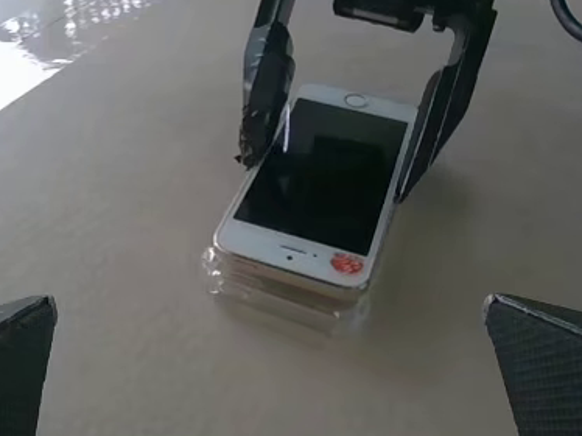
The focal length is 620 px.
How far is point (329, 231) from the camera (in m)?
0.217
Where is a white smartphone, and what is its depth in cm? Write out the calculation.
Position in the image: (310, 215)
Edge pixels: (259, 164), (394, 203)
Span in pixels = √((394 − 259)² + (203 − 164)²) = 141 px
Actual span ≈ 5.3 cm
Distance = focal length × actual span / span in pixels = 620 × 5.3 / 141 = 23.3 cm
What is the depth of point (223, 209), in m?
0.243
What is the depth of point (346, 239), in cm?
21.4
